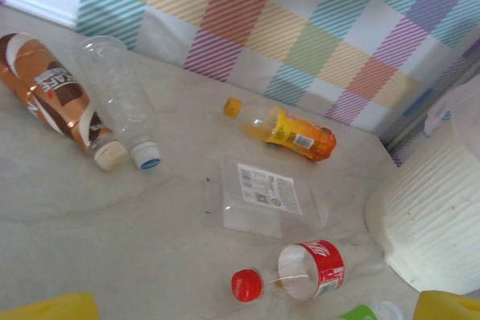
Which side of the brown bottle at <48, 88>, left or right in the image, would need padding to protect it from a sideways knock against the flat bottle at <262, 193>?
right
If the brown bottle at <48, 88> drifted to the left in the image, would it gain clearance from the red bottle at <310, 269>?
yes
